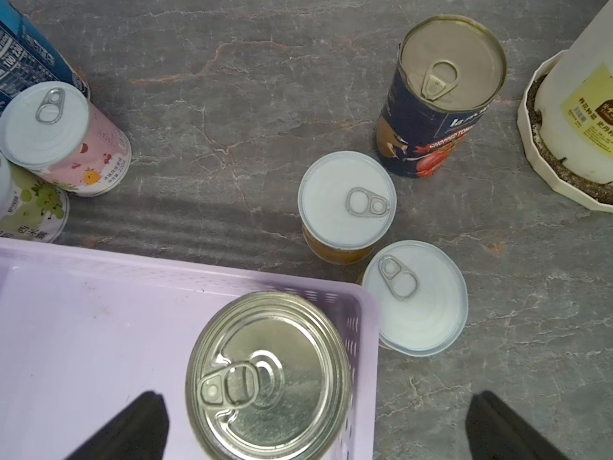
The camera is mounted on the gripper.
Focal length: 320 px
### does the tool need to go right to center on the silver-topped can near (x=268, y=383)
no

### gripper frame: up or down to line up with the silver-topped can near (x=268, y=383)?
down

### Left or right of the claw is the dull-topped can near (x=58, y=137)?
left

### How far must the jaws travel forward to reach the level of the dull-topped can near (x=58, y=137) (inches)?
7.8 inches

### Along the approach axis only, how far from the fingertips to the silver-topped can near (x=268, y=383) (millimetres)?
53 millimetres

